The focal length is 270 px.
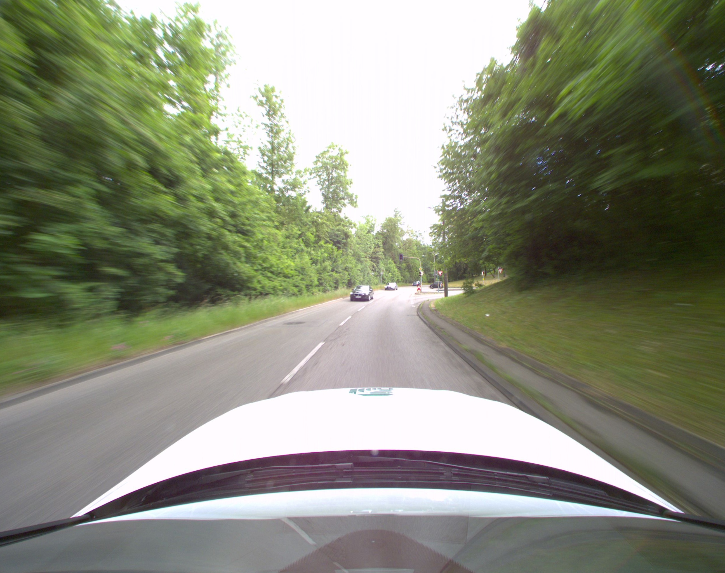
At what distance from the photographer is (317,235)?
2774 centimetres

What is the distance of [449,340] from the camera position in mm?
7081

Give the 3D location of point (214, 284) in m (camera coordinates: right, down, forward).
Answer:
(-7.51, -0.01, 13.33)

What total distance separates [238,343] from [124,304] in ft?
14.5

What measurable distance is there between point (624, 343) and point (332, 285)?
79.7 feet

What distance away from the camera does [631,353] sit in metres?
4.02

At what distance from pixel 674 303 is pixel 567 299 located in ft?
8.68

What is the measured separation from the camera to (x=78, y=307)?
225 inches

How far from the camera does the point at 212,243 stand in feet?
34.6

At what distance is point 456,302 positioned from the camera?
1468 centimetres

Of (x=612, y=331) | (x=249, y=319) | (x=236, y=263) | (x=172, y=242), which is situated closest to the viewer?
(x=612, y=331)

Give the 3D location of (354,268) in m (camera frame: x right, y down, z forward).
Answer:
(-1.77, -2.16, 36.84)

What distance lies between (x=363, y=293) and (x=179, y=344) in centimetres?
1862

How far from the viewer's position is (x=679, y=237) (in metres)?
6.67

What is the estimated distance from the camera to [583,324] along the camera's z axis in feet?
18.4

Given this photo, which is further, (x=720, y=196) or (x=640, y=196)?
(x=640, y=196)

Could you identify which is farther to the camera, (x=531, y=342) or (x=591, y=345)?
(x=531, y=342)

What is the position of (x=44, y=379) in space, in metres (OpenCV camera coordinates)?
(-4.83, 1.40, 4.06)

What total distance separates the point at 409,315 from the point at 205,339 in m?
8.93

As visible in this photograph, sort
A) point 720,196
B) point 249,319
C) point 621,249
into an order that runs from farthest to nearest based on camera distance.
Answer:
point 249,319
point 621,249
point 720,196

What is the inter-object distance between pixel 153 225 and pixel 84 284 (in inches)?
89.2

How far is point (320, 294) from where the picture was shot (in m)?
23.1

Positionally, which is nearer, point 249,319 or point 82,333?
point 82,333
